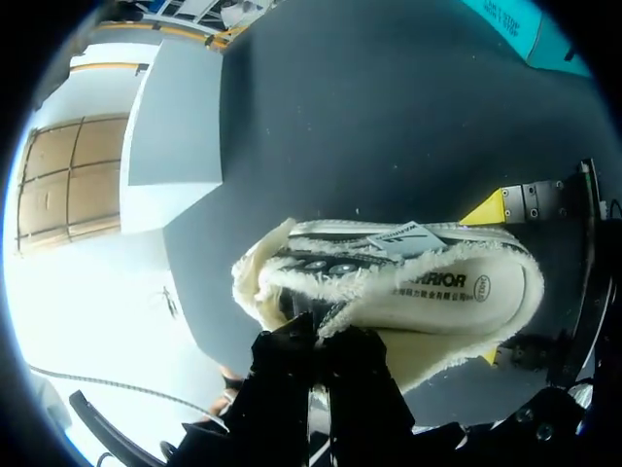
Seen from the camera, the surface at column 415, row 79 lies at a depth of 4.6 inches.
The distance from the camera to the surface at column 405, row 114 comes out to 5.2 inches.
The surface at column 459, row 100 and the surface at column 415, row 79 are 1.6 inches apart.
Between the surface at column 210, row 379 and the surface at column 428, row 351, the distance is 69.3 inches.
